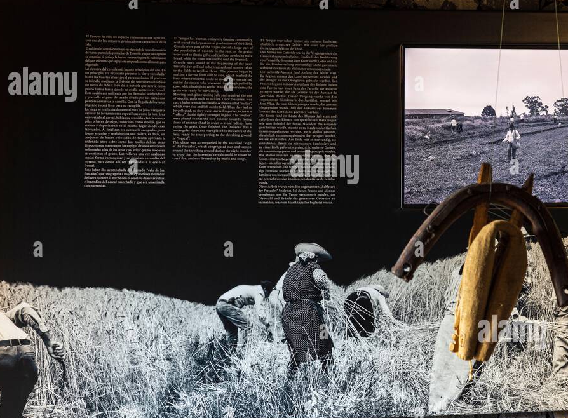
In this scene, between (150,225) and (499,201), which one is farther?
(150,225)

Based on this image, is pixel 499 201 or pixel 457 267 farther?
pixel 457 267

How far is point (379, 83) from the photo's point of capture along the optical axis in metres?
3.75

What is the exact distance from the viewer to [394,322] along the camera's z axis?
12.4 ft

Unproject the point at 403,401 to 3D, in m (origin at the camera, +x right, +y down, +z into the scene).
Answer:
(0.73, 1.17, 3.75)

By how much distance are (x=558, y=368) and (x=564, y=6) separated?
2.27 meters

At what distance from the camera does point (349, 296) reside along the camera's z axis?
148 inches

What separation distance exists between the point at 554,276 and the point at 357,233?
8.26 ft

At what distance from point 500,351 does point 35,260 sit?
2846 mm

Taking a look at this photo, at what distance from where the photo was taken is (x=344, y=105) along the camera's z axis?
147 inches

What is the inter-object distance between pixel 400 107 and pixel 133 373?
2.27m

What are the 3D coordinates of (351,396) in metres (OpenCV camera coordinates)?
(0.41, 1.13, 3.75)

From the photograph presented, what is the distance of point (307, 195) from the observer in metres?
3.75

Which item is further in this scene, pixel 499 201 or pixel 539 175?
pixel 539 175

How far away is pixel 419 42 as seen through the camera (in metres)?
3.72

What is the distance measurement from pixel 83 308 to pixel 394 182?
200 centimetres

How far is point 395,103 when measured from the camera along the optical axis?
3.75m

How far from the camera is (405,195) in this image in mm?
3753

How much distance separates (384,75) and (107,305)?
2163mm

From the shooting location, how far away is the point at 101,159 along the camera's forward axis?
3.72 meters

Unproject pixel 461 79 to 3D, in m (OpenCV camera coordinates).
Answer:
(1.10, -0.80, 3.75)
